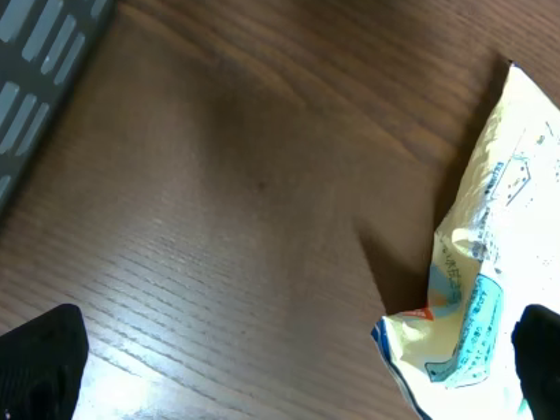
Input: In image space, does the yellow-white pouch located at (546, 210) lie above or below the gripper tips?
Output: above
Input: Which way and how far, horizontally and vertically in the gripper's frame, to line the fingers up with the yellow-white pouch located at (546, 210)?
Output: right: 14.2 cm and down: 5.5 cm
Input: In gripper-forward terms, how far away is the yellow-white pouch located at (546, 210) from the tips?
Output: 14.4 cm
